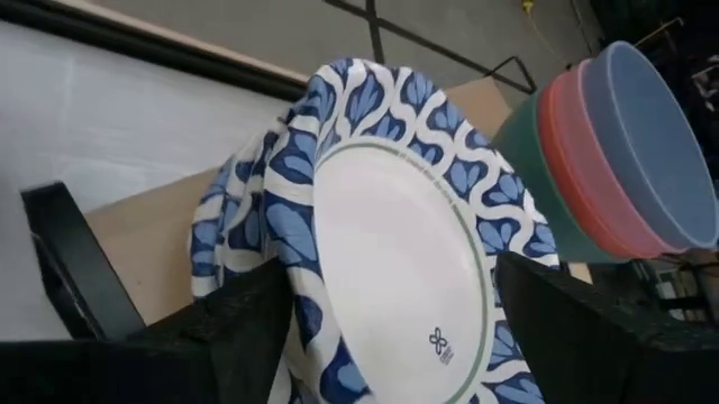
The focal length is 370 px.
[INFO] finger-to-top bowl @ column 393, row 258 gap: 6.4 cm.
